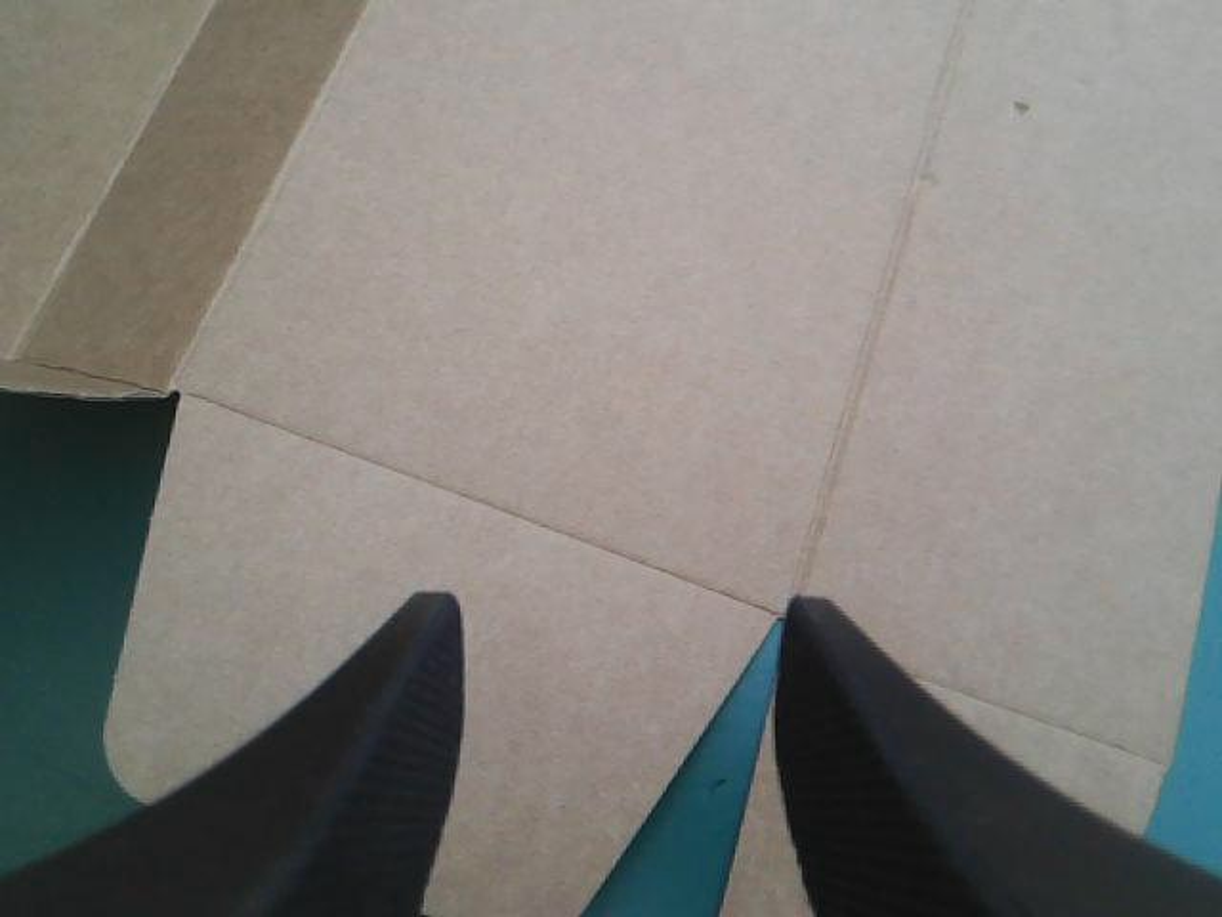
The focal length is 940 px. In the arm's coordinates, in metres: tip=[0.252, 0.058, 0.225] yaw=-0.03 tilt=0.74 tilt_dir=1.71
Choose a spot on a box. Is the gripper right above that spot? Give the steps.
Box: at (575, 287)
Where the gripper would land: (684, 720)
Error right in the picture ≈ -0.033 m
Error up in the picture ≈ 0.129 m
Picture right, in the arm's axes = (cos(yaw), sin(yaw)) = (cos(-0.03), sin(-0.03)) = (1.000, -0.030)
Picture up, in the arm's axes = (-sin(yaw), cos(yaw)) = (0.030, 1.000)
Move = error right × picture right + error up × picture up = -0.033 × (1.000, -0.030) + 0.129 × (0.030, 1.000) = (-0.029, 0.130) m
Target = tip + move = (0.252, 0.058) + (-0.029, 0.130) = (0.223, 0.188) m
Length of the move = √((-0.029)² + 0.130²) = 0.133 m
Lined up (within 0.02 m)? 0.133 ≥ 0.02, so no
